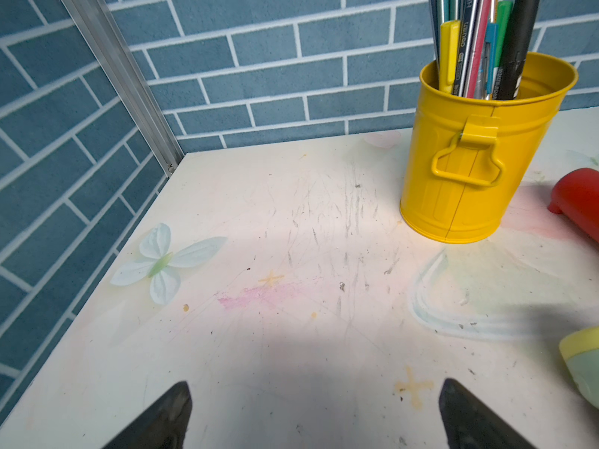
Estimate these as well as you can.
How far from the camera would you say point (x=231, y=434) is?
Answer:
155 mm
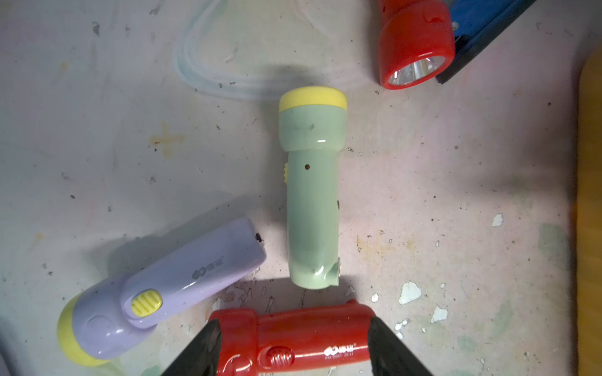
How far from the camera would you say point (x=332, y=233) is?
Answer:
140 mm
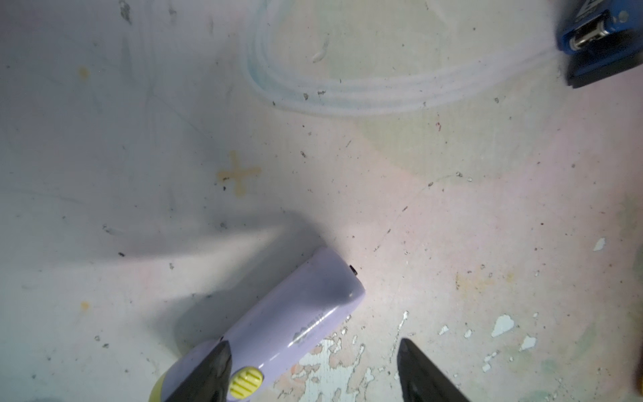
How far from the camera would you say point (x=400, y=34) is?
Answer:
127 mm
